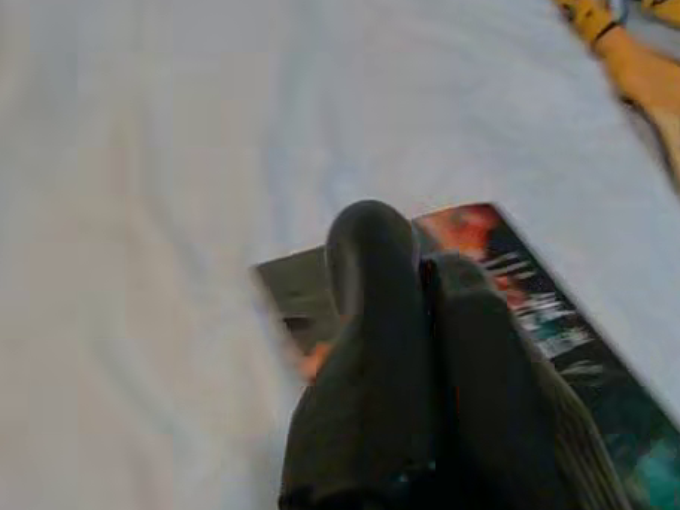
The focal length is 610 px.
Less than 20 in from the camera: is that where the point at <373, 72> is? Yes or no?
Yes.

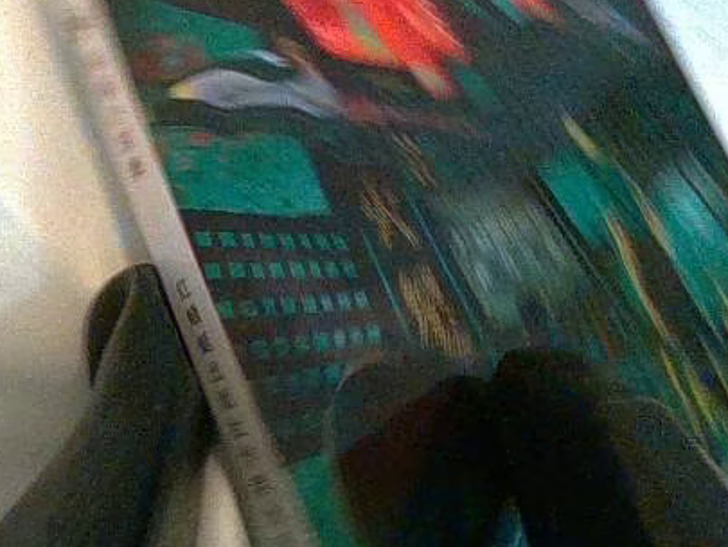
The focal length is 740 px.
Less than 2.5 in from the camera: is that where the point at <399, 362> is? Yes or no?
No.

